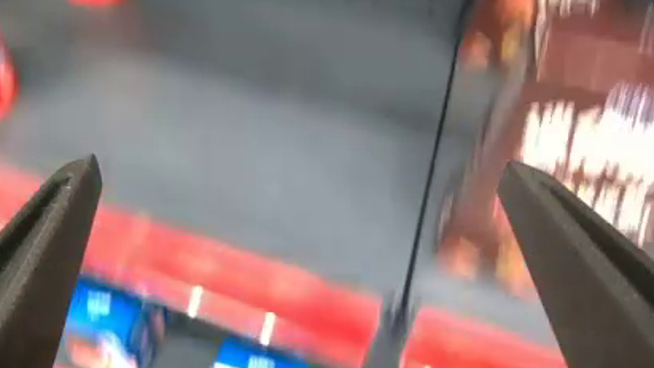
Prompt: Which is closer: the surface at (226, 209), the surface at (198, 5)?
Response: the surface at (226, 209)

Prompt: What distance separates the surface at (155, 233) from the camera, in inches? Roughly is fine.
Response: roughly 12 in

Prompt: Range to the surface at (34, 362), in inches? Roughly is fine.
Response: roughly 3 in

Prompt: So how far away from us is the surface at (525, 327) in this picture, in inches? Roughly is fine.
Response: roughly 12 in

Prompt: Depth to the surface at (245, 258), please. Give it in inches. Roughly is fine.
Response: roughly 12 in

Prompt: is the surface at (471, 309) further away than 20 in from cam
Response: no

